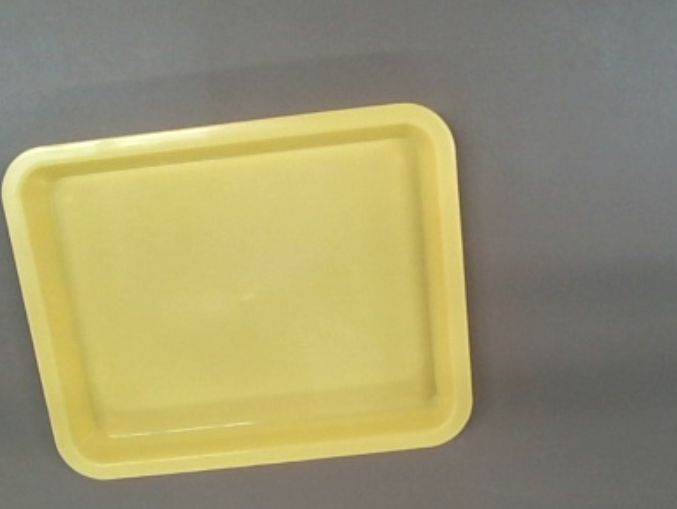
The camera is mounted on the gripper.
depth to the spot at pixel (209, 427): 55.7 centimeters
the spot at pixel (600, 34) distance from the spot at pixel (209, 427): 43.1 centimeters
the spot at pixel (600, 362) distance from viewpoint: 54.9 centimeters
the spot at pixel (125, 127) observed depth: 52.0 centimeters
